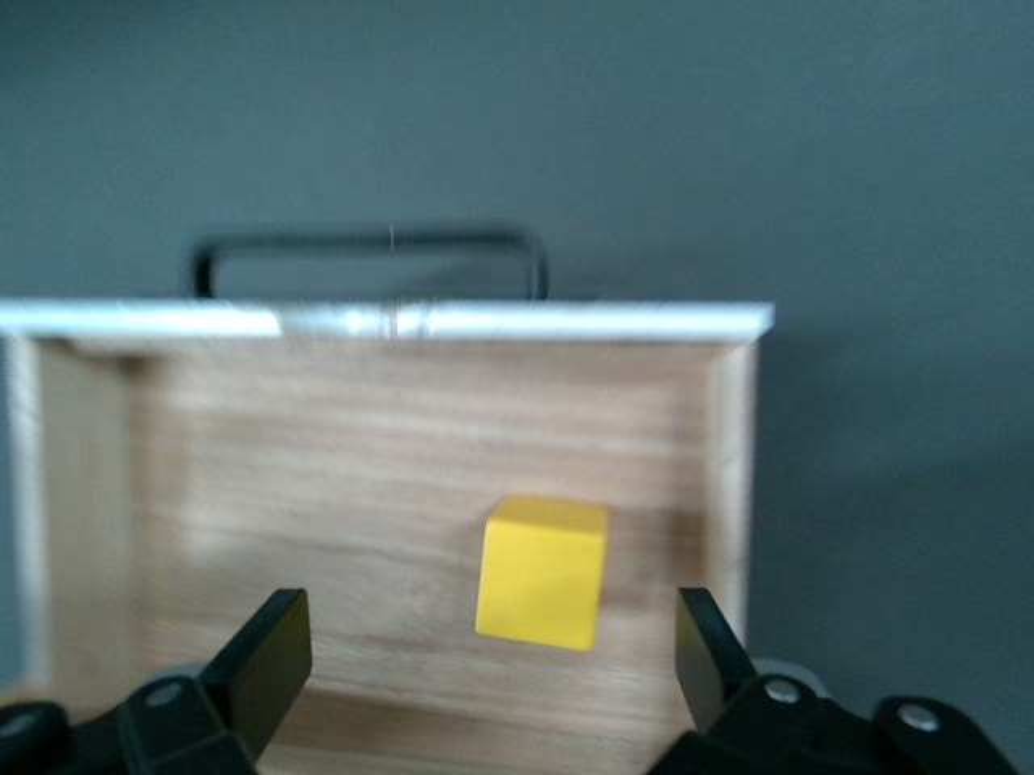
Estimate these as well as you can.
Assuming the yellow block @ (543,544) and the handle were identical in real size, which would cover more pixels, the yellow block @ (543,544) or the handle?
The yellow block.
If a fog effect that thickens with distance were added to this image, which of the handle or the yellow block @ (543,544) would look more washed out?
The handle.
